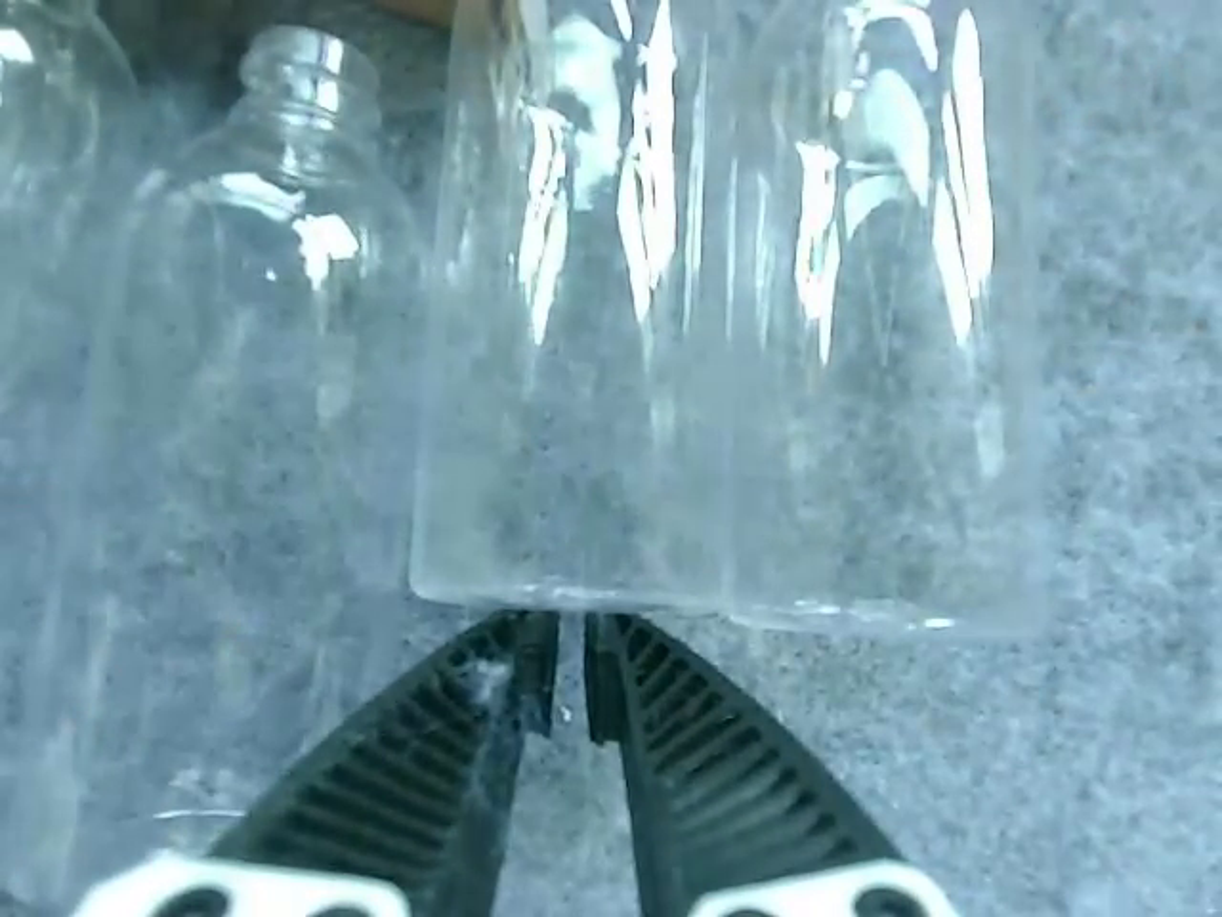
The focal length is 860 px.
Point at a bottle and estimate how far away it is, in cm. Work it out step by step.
Pixel: (218, 619)
Endpoints: (77, 451), (408, 495)
Span in pixels = sqrt((408 - 77)^2 + (495 - 451)^2) = 334 px
Actual span ≈ 5.1 cm
Depth = focal length * actual span / span in pixels = 860 * 5.1 / 334 = 13.1 cm
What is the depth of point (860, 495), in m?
0.139
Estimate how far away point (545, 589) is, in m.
0.133
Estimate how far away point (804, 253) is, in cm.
14.4
